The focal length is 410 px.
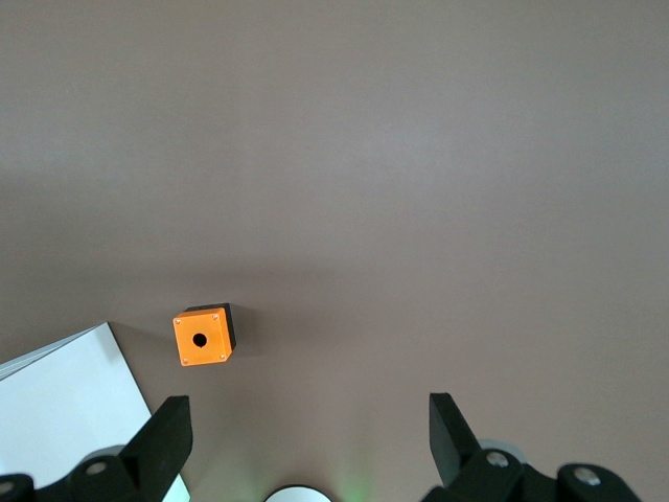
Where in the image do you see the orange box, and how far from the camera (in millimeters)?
[204,337], 629 millimeters

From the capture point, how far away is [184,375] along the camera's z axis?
69.4cm

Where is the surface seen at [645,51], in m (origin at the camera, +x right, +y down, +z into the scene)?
(0.469, -0.305, 0.610)

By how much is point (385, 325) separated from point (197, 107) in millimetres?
464

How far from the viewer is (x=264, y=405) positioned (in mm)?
700

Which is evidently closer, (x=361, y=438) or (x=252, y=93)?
(x=252, y=93)

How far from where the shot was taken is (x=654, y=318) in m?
0.67

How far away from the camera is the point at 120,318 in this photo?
2.232 feet

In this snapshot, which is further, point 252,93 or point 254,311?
point 254,311

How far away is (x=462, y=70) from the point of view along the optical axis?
618mm

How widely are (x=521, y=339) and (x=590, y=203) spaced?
0.25m

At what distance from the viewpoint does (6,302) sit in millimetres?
679

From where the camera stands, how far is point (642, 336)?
67.4 cm

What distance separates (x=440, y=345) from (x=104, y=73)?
0.70 metres

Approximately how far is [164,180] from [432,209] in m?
0.43

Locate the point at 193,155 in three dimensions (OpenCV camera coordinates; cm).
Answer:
(-22.8, -15.5, 64.2)

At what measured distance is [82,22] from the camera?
0.62m
